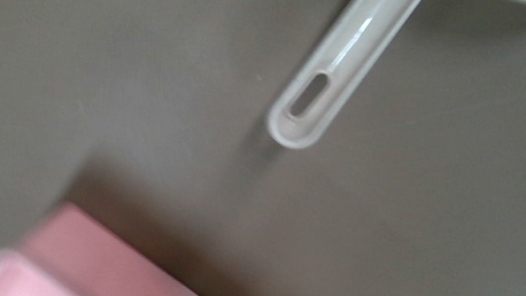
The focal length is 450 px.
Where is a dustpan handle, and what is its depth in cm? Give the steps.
Pixel: (334, 69)
Endpoints: (330, 32), (371, 64)
Size in pixels = sqrt((371 - 330)**2 + (64 - 32)**2) = 52 px
True size ~ 3.4 cm
Distance = focal length * true size / size in pixels = 450 * 3.4 / 52 = 29.4 cm
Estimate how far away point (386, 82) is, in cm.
33.1
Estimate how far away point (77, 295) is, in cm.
32.1
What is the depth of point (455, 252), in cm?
37.8
